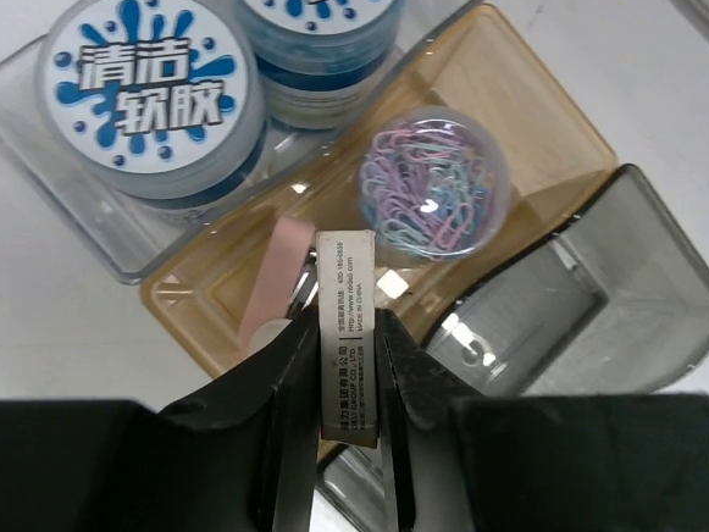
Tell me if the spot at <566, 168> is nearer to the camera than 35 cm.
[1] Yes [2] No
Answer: [1]
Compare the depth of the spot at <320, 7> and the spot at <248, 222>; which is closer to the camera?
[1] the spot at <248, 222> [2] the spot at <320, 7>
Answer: [2]
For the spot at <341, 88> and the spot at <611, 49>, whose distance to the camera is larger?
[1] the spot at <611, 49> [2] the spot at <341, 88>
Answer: [1]
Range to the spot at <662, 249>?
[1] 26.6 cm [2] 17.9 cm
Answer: [2]
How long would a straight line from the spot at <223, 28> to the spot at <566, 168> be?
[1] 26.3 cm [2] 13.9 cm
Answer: [2]
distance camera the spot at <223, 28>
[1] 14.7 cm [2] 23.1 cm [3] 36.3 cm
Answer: [1]
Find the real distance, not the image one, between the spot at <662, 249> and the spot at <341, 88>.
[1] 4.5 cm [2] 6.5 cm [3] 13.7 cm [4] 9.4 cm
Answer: [3]
